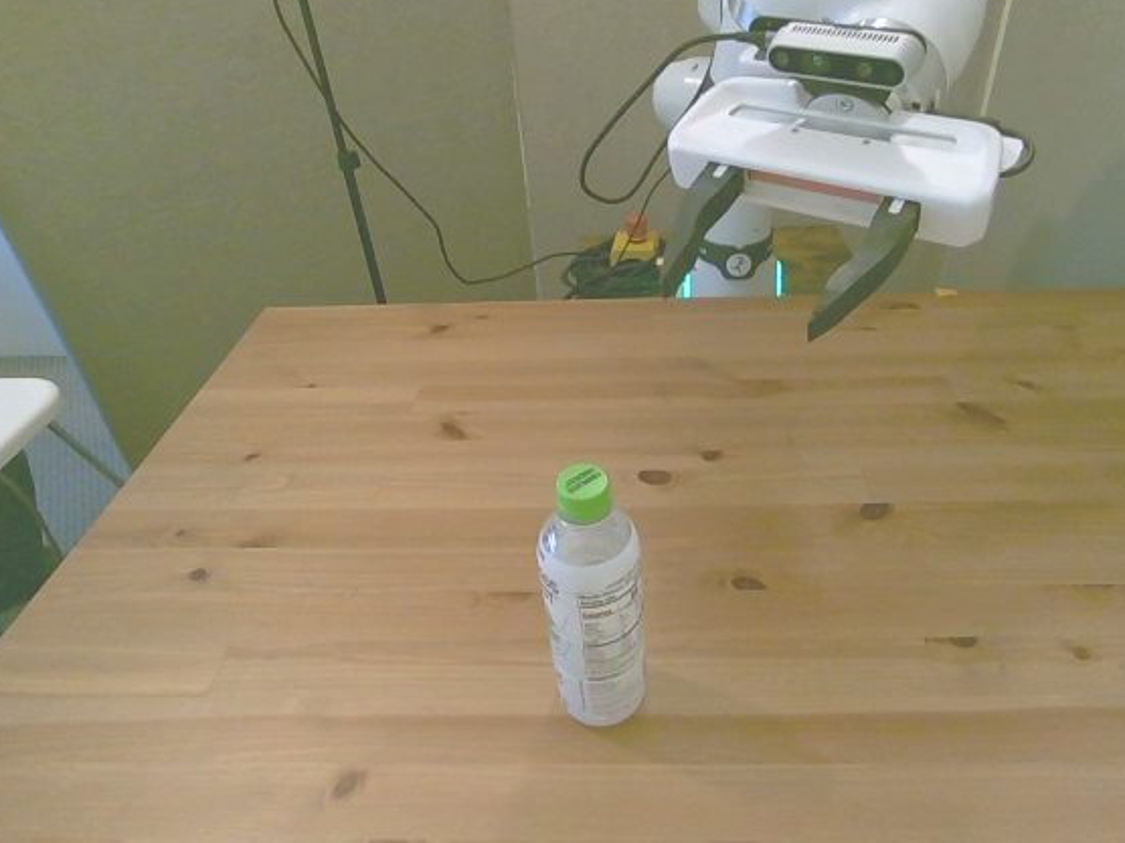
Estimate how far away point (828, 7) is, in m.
0.526
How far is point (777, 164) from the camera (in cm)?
47.4
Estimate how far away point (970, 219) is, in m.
0.427
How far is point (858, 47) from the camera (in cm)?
48.7
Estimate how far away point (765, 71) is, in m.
0.518
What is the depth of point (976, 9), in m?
0.531
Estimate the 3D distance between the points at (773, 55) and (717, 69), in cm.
9.9
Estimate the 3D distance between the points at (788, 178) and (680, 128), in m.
0.081
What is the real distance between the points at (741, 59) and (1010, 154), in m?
0.182
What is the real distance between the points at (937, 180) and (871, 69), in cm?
9.2
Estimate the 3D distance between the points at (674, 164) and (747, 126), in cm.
5.2
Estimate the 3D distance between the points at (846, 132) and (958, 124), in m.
0.062
